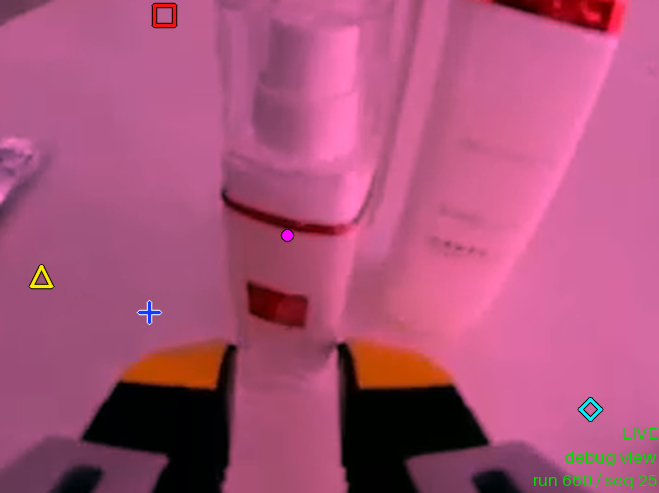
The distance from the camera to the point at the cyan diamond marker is 14.3 cm.
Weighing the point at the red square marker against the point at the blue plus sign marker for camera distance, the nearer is the point at the blue plus sign marker.
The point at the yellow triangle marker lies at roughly 15.7 cm from the camera.
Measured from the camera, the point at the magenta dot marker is 8.6 cm away.
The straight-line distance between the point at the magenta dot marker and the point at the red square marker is 36.7 cm.
